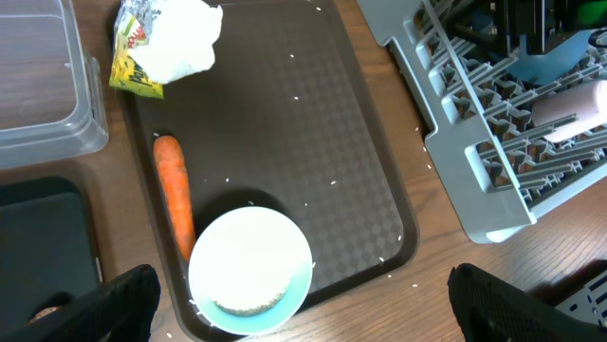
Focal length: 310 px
Check: the carrot near column 169, row 160 lies to the left of the end effector? Answer yes or no. Answer: yes
how far is the hand from the white bowl near column 251, row 231 at the finger tips Answer: 23.9 centimeters
How far ahead, along the approach direction, is the carrot near column 169, row 160 from the gripper fingers? Answer: 22.0 centimeters
